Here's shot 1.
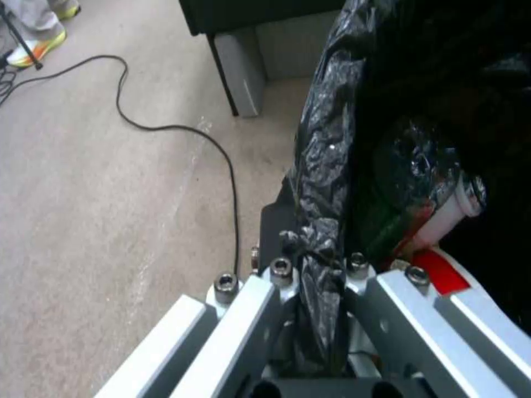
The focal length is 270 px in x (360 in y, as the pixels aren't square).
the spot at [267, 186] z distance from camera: 22 inches
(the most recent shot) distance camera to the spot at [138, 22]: 46 inches
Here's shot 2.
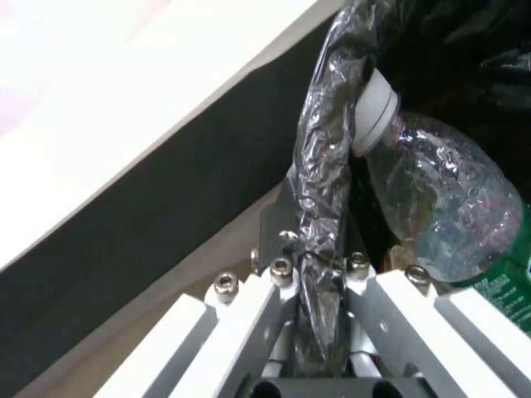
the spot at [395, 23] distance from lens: 5 inches
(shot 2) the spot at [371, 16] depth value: 4 inches
